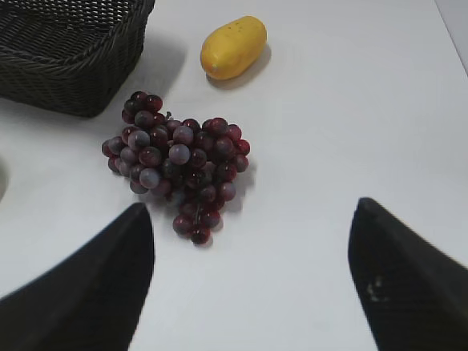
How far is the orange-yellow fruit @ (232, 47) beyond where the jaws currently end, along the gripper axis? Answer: Around 38.4 centimetres
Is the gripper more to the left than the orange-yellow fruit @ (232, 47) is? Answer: Nope
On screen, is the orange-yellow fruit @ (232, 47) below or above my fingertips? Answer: Above
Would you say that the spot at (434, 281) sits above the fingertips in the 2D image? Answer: Nope
